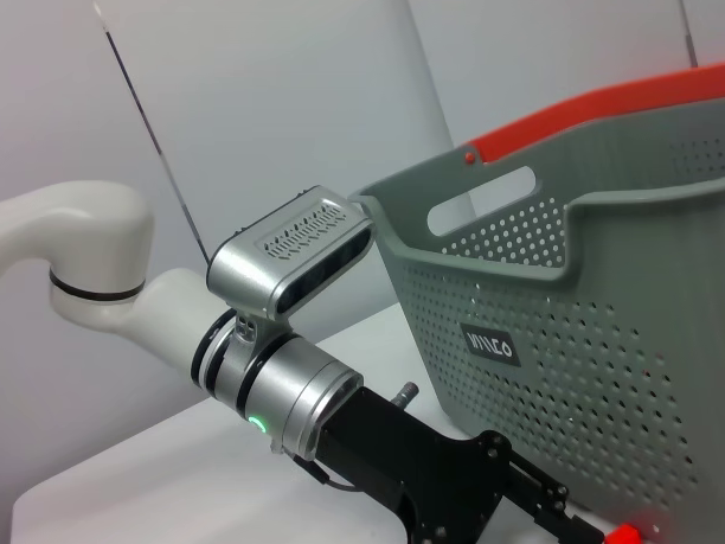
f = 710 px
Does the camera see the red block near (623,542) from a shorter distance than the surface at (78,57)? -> Yes.
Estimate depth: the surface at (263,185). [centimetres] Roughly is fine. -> ~87 centimetres.
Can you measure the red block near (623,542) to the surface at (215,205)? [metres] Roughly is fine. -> ~0.61 metres.
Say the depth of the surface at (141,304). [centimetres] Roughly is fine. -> ~48 centimetres.
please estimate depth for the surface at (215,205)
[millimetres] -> ~850 millimetres.
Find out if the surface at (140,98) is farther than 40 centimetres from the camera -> Yes.
